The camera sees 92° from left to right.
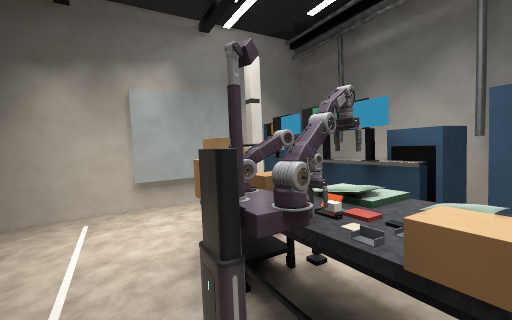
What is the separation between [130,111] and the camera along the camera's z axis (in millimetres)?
5193

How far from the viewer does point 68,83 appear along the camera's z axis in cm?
473.8

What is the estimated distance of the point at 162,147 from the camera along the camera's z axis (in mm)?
5532

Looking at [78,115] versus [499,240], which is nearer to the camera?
[499,240]

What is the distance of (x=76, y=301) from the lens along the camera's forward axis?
2.168 metres

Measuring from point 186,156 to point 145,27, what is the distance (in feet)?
9.617

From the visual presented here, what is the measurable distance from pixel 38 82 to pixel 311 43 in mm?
6066

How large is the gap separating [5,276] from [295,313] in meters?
3.172

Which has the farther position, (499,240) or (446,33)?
(446,33)

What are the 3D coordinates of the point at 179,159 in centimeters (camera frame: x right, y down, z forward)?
(-176.8, -1.2, 572.7)

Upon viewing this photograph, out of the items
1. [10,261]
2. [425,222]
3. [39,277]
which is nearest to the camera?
[425,222]

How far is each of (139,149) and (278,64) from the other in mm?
4446

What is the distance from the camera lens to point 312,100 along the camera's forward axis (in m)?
7.273

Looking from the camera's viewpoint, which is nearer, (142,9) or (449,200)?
(449,200)

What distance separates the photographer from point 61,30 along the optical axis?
4.662 meters

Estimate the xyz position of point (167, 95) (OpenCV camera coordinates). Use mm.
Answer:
(-1984, -1446, 5555)

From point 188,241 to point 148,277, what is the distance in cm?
94.8

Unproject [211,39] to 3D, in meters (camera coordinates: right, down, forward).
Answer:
(-1.102, -2.983, 6.134)

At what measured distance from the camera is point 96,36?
494.1 cm

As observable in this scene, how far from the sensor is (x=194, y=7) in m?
5.389

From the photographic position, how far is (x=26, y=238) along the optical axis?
3870 mm

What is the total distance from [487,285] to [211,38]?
664.0cm

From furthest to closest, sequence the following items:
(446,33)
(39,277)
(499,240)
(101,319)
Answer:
(446,33), (39,277), (101,319), (499,240)
